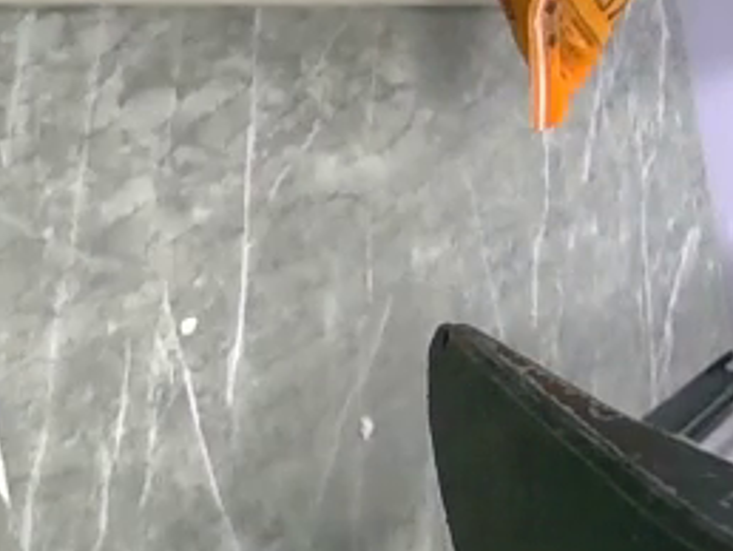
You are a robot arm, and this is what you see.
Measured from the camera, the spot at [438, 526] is 48.3 cm away.
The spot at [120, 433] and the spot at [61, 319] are 4.2 cm apart.
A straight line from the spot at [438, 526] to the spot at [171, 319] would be 17.8 cm long.
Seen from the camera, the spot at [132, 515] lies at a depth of 34.0 cm.
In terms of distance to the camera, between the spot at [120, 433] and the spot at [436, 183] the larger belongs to the spot at [436, 183].
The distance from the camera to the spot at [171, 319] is 36.0 cm.
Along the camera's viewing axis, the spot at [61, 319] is 32.1 cm out.
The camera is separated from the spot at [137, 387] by 34.6 cm.
